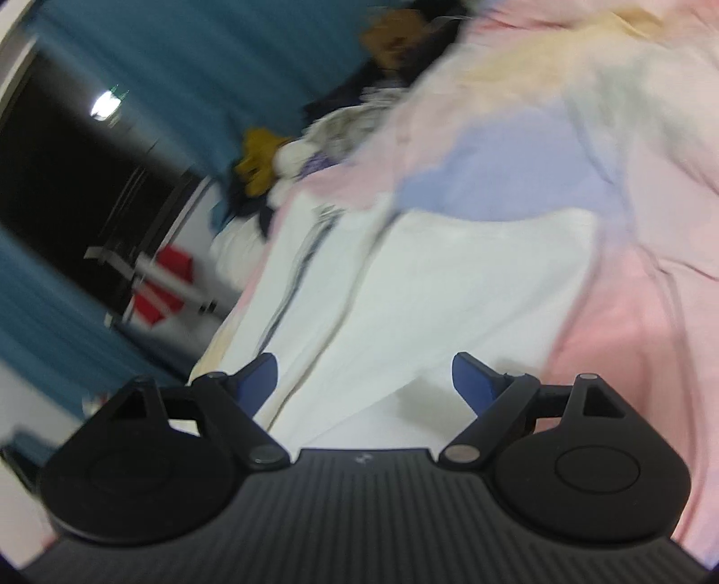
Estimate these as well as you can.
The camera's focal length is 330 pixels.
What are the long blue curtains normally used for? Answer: They are normally used to cover a window for privacy and to block light.
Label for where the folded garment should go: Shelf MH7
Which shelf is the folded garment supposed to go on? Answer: It should go on shelf MH7.
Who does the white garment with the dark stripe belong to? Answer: Can't tell from the photo.
Which is farther from the spot the photo was taken from, the spot at (404, 292) or the point at (430, 42)? Answer: the point at (430, 42)
How much farther from the camera is the point at (359, 48) than the point at (162, 142)? Answer: 210 mm
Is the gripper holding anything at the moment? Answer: No, it isn't holding anything.
